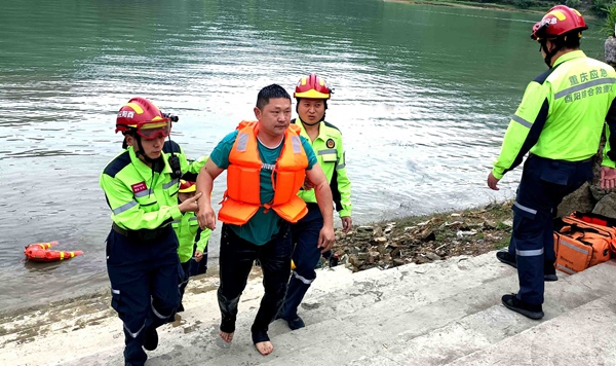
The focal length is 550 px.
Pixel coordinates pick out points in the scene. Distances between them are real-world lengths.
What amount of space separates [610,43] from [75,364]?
6.49 metres

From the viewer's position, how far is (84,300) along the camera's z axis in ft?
25.7

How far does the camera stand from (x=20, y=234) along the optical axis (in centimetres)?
1009

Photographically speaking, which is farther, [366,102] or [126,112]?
[366,102]

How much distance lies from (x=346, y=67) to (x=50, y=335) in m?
27.0

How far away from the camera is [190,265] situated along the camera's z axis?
553 cm

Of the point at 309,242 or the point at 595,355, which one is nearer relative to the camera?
the point at 595,355

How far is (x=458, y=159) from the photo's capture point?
53.5 ft

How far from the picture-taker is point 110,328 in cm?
582

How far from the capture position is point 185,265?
5398 mm

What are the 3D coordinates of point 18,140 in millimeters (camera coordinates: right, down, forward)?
(-7644, -1127, 14547)

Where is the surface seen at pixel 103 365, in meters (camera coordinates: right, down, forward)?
(-1.51, 1.34, 4.05)

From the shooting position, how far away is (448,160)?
16188 millimetres

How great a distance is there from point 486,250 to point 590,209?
4.52 feet

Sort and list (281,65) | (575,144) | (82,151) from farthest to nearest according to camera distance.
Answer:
1. (281,65)
2. (82,151)
3. (575,144)

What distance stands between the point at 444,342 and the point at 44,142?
44.9ft

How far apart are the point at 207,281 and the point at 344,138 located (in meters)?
10.4

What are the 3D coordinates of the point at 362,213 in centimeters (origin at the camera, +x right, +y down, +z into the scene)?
(122, 67, 1223)

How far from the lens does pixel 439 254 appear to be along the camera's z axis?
7.86 meters

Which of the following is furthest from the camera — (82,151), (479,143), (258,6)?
(258,6)

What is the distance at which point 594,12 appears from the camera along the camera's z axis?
2547 inches

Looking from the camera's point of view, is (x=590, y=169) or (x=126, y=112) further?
(x=590, y=169)

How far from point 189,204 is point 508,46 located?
44234 millimetres
